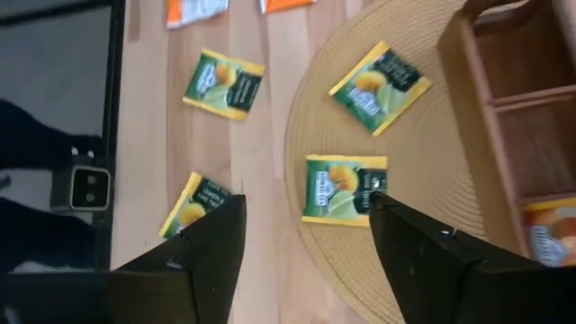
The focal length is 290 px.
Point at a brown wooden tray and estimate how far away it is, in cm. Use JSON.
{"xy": [505, 52], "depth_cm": 26.4}
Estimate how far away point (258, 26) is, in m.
0.329
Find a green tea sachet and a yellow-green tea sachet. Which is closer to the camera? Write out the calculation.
Green tea sachet: at (382, 85), depth: about 28.5 cm
Yellow-green tea sachet: at (227, 79), depth: about 32.2 cm
Depths: 28.5 < 32.2
Answer: green tea sachet
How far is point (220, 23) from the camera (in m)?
0.340
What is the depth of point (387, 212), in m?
0.090
